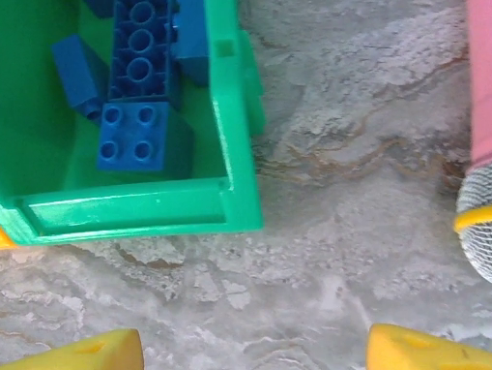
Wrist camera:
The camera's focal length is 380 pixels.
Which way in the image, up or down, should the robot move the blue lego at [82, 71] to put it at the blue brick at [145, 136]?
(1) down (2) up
1
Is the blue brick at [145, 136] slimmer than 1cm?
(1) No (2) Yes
1
